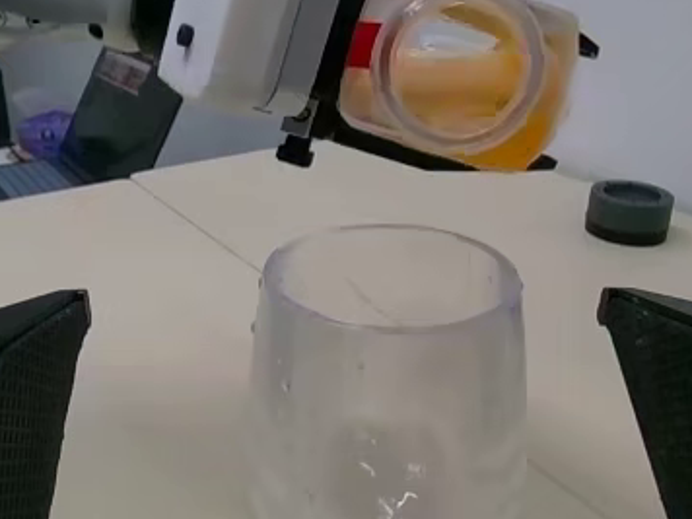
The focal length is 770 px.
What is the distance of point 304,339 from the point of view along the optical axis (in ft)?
0.523

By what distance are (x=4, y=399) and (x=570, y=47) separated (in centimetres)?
16.4

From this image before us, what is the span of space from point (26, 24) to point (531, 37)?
6.23 inches

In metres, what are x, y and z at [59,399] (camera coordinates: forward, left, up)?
(0.088, 0.034, -0.016)

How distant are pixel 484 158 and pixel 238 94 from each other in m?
0.065

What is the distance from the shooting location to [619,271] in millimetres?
569

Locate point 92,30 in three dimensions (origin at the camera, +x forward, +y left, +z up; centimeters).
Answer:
(24.1, 8.2, 7.5)

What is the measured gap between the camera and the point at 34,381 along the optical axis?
0.259 feet

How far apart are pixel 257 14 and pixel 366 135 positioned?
48mm

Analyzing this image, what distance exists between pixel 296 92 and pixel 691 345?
12.4 cm

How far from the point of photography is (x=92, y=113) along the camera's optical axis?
1.148 m

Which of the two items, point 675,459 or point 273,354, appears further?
point 273,354

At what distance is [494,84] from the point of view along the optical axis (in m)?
0.187

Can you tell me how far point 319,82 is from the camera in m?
0.194

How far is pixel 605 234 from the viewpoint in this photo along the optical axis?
610 mm

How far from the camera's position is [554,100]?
19.2 centimetres

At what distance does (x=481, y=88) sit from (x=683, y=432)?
11.6cm

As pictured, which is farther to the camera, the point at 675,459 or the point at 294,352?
the point at 294,352

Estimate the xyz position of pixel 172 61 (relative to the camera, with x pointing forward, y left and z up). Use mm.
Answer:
(191, 44, 51)

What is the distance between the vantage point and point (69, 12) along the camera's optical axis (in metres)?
0.232
